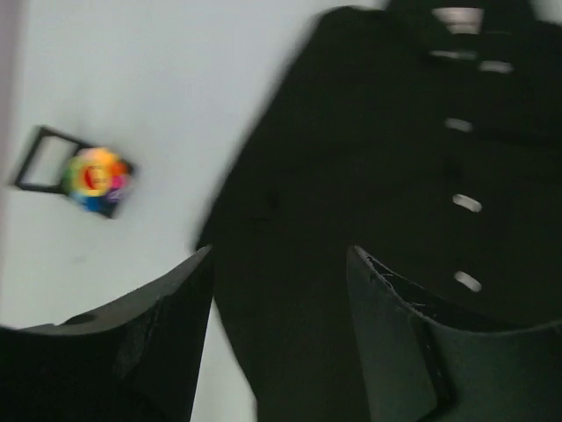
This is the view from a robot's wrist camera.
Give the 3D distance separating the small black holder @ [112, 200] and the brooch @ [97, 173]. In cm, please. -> 3.4
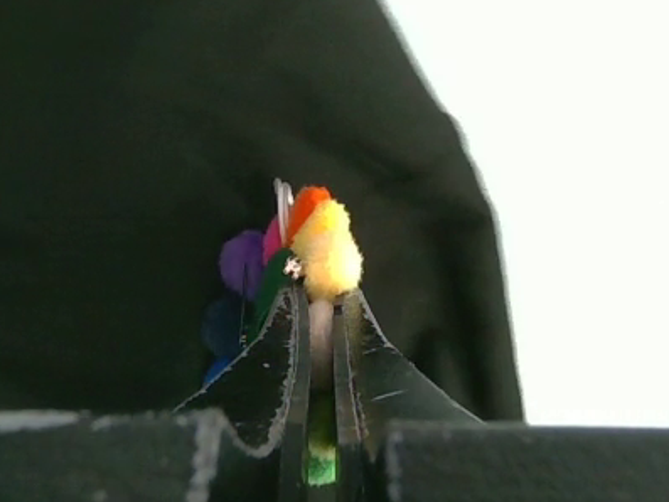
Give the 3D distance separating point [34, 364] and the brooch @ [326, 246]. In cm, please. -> 6.8
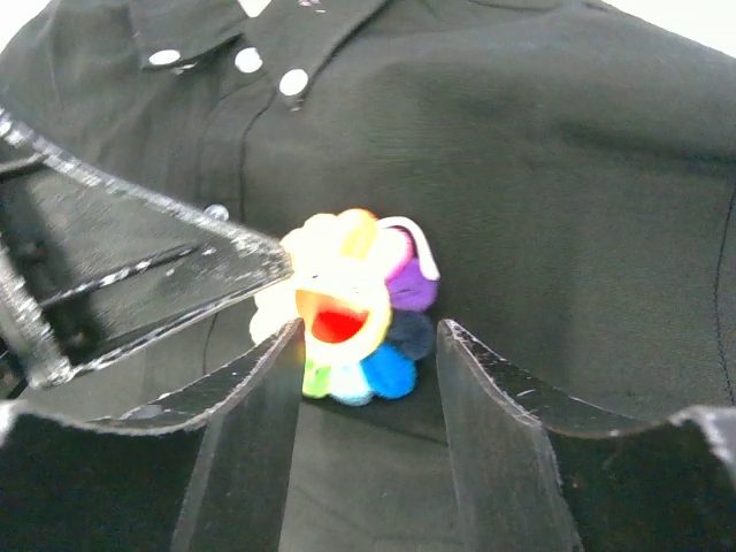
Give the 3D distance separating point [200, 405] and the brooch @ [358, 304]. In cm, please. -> 7.9
